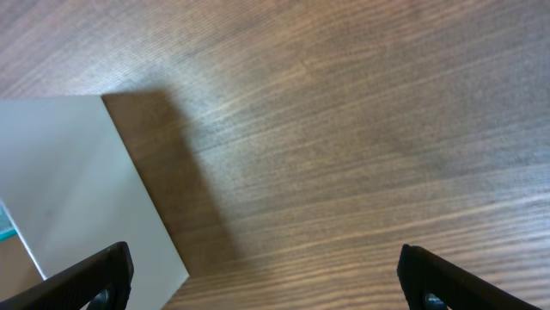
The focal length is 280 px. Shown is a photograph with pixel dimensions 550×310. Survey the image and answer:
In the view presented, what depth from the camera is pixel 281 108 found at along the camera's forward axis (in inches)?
8.03

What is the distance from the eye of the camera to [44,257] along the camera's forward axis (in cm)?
16.3

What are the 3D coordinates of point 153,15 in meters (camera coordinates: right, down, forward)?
(-0.092, -0.107, 0.214)

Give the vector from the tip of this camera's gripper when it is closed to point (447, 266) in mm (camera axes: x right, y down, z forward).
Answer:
(48, -4, -20)

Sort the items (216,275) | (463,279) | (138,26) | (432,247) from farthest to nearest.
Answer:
1. (216,275)
2. (138,26)
3. (432,247)
4. (463,279)

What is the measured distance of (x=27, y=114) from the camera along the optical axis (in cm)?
18.2

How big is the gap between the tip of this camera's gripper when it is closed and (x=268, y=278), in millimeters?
164

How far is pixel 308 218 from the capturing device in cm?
21.9

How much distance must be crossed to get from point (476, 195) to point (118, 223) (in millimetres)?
258

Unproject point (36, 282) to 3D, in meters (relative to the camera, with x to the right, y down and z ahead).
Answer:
(-0.281, 0.152, 0.329)

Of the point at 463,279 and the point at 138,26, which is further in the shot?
the point at 138,26

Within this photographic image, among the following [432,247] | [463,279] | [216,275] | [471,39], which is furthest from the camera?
[216,275]

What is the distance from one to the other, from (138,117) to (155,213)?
8.7 cm

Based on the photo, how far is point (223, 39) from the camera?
0.668 ft

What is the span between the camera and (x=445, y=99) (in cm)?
17.5

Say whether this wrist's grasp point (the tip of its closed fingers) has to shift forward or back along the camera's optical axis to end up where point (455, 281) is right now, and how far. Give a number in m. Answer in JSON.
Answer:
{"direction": "back", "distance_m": 0.026}

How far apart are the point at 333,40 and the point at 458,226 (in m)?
0.153

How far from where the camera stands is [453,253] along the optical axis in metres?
0.195

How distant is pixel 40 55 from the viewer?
252 mm

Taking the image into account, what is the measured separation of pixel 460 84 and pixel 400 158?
57mm

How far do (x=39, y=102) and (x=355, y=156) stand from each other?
0.736ft

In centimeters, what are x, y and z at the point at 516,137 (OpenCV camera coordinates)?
(15.0, -1.0, 16.9)

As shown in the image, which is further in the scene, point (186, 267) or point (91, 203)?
point (186, 267)

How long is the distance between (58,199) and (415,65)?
0.246 meters

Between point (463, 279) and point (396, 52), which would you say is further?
point (396, 52)

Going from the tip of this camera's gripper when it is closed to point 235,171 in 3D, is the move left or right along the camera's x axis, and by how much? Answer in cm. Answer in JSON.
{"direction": "left", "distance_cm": 2.9}

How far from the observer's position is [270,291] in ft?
0.802
